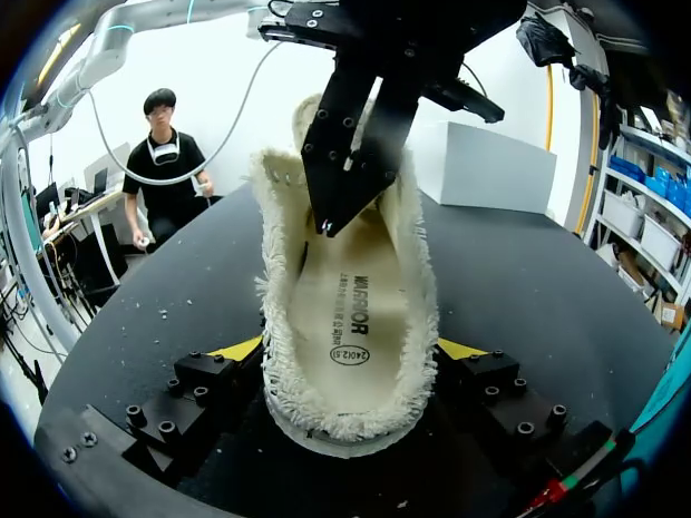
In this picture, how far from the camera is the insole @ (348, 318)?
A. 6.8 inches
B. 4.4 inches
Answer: B
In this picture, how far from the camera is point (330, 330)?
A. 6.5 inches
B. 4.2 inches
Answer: B
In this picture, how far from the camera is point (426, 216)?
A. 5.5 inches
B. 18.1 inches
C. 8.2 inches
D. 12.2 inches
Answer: D
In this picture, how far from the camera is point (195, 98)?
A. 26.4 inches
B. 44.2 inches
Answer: B
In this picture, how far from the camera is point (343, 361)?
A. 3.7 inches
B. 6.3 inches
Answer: A
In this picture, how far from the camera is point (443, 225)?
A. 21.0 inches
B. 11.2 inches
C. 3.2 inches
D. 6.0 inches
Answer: B
